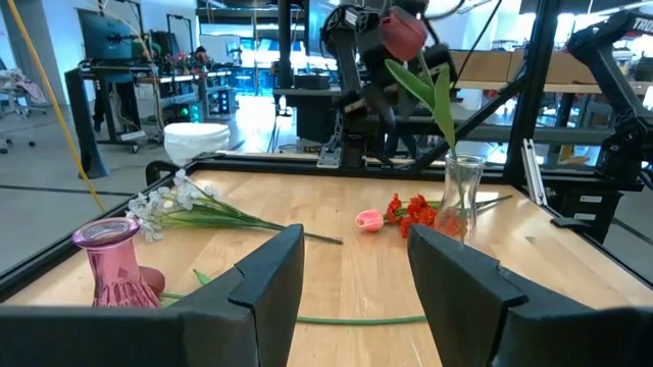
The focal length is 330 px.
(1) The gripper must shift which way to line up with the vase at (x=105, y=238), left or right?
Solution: Easy: left.
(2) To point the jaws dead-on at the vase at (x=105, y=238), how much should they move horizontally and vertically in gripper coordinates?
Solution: Move the gripper 5.2in left and 1.3in down.
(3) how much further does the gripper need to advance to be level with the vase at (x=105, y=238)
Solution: That'd be 2.4in.
